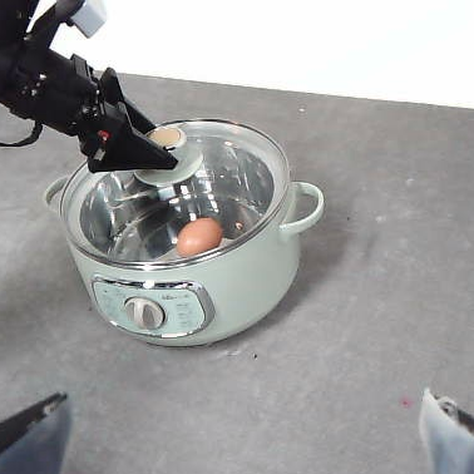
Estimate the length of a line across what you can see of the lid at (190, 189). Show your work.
Real size ≈ 22.9 cm
Edge pixels: (72, 240), (281, 150)
Size in pixels = √((281 − 72)² + (240 − 150)²) = 228 px
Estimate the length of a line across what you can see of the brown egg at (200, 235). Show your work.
Real size ≈ 5.2 cm
Edge pixels: (177, 244), (220, 228)
Size in pixels = √((220 − 177)² + (244 − 228)²) = 46 px
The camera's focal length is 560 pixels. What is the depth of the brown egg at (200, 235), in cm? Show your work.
Depth = focal length × real size ÷ size in pixels = 560 × 5.2 ÷ 46 = 63.3 cm
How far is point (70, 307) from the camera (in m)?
0.665
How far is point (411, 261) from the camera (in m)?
0.646
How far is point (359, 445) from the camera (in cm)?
50.9
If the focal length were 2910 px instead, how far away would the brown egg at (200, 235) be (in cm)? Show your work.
Depth = focal length × real size ÷ size in pixels = 2910 × 5.2 ÷ 46 = 329.0 cm
